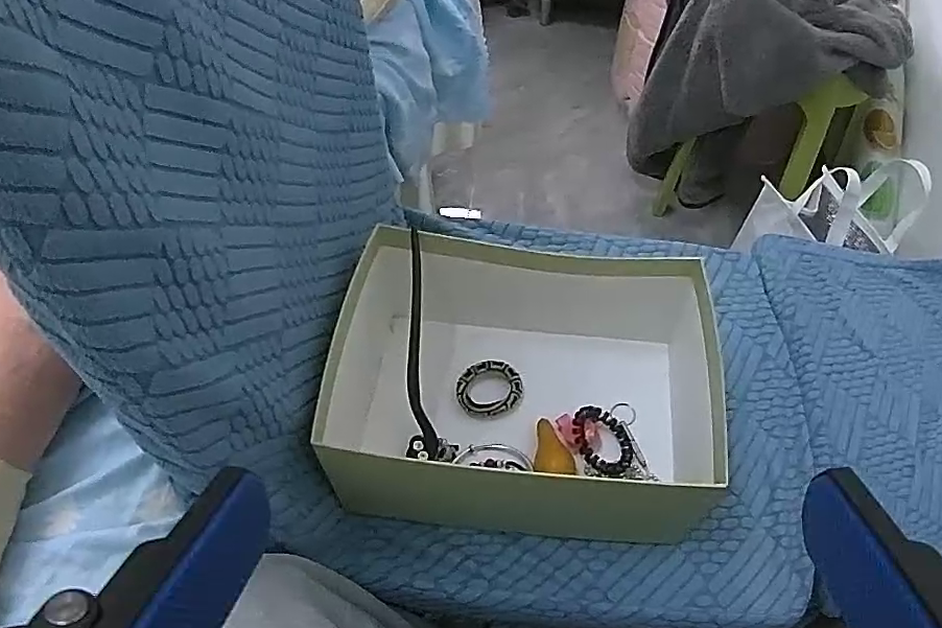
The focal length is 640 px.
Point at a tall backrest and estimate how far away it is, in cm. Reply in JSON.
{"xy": [125, 18], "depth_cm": 19.0}
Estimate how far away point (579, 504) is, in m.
0.371
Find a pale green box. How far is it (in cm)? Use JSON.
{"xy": [501, 501], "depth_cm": 37.3}
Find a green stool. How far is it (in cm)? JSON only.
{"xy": [821, 116], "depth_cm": 91.5}
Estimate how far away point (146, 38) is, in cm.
20.5
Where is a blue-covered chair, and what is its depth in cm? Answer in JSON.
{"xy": [595, 572], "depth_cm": 40.9}
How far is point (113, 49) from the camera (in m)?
0.186
